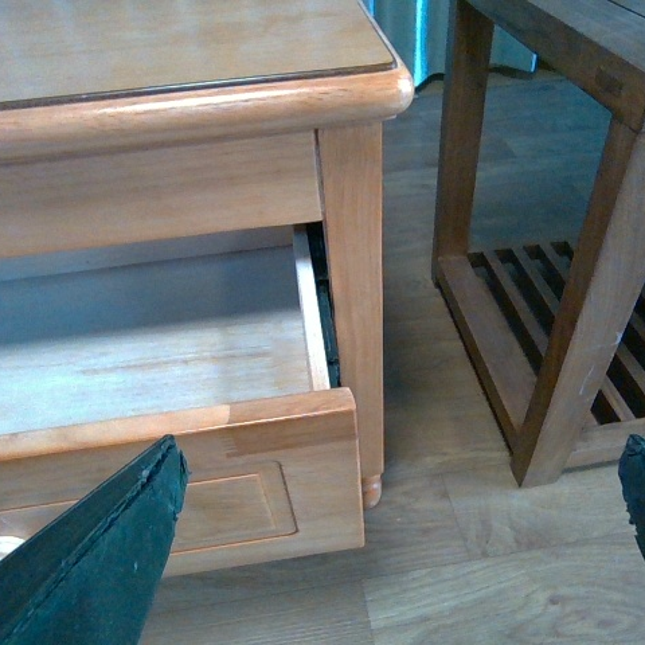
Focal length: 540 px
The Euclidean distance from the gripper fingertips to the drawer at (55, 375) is 15 in.
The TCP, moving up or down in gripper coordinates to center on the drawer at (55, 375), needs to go 6 in down.
